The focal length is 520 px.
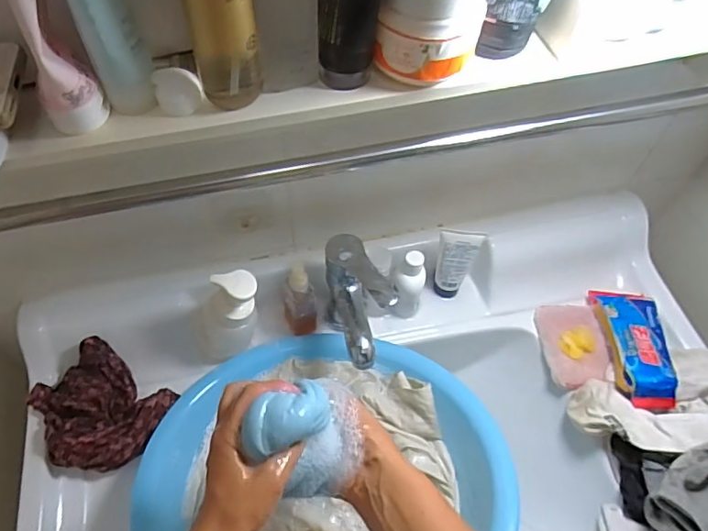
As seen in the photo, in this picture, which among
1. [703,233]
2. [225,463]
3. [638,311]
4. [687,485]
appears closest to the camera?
[225,463]

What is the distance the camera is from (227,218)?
58.6cm

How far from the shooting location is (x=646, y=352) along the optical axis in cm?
65.9

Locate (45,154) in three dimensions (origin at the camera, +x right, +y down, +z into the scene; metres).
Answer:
(-0.213, -0.077, 0.337)

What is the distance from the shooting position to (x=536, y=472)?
686 millimetres

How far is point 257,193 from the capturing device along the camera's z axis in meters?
0.574

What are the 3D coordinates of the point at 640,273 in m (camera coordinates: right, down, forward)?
(0.369, 0.011, 0.727)

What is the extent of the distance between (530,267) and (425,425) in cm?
26.7

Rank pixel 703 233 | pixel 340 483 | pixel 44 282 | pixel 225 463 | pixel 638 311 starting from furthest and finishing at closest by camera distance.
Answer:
pixel 703 233, pixel 638 311, pixel 44 282, pixel 340 483, pixel 225 463

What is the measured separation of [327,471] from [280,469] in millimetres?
55

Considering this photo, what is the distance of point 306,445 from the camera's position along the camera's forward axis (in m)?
0.392

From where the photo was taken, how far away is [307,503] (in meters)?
0.588

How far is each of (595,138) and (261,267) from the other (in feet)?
1.466

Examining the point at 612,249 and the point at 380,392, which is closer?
the point at 380,392

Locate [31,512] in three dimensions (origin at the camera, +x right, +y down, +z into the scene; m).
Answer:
(-0.357, 0.274, 0.537)

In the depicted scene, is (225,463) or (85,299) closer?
(225,463)

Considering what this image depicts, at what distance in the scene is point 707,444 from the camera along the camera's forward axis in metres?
0.577

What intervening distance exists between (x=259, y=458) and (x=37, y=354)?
414mm

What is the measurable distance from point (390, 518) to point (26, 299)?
511 millimetres

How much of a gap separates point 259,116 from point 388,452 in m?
0.271

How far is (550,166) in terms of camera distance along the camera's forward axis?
2.314 ft

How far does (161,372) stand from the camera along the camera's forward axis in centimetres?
66.3

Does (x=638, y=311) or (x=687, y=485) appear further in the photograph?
(x=638, y=311)
